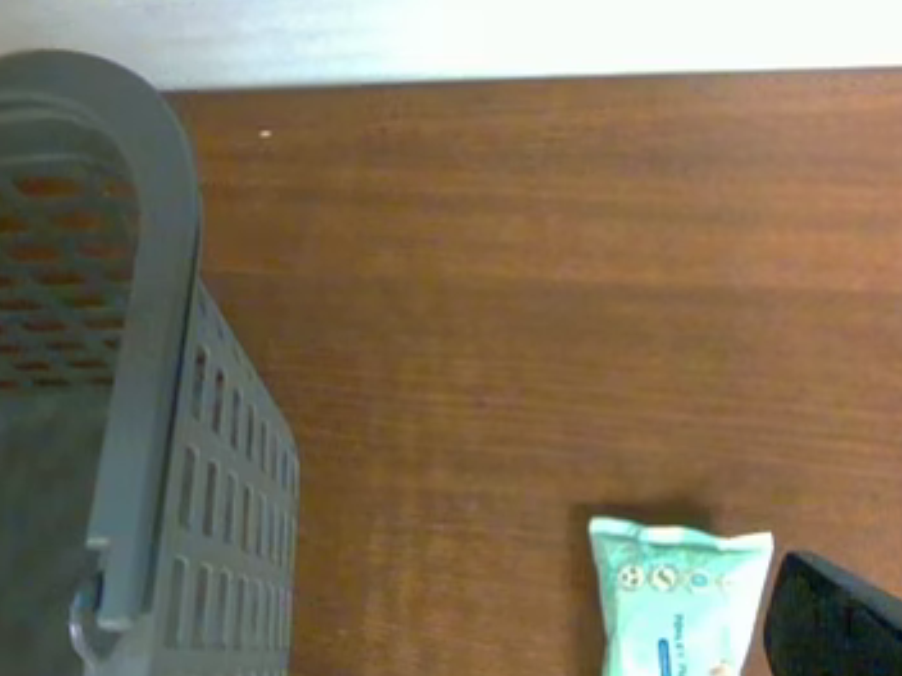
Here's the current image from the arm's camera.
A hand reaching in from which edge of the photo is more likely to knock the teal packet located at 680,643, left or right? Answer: Right
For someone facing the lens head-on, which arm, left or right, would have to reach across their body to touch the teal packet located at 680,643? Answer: Right
